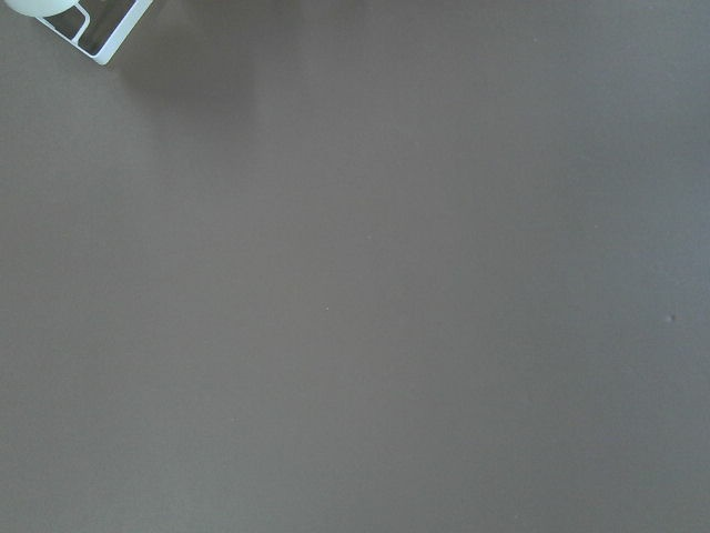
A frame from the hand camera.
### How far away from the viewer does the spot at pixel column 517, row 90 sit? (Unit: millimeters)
399

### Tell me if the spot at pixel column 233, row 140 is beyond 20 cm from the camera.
Yes.

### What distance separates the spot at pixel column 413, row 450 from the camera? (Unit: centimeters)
38.9

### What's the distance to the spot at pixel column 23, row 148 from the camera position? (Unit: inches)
16.5

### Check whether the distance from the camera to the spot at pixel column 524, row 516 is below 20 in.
Yes.

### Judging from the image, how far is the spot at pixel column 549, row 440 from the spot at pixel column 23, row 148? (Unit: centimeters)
47.4

